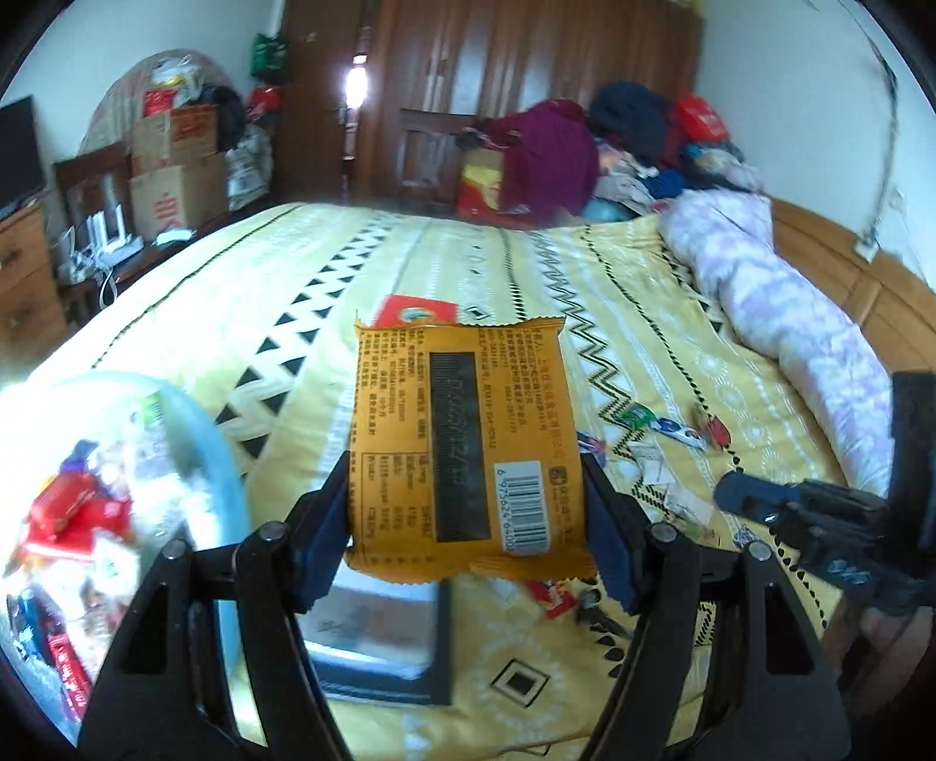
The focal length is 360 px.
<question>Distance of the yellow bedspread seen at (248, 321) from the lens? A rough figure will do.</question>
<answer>51 cm</answer>
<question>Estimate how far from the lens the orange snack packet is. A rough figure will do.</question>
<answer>10 cm</answer>
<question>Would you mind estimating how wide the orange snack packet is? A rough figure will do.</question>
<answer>6 cm</answer>
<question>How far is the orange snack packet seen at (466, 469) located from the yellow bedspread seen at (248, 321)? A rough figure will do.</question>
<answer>55 cm</answer>
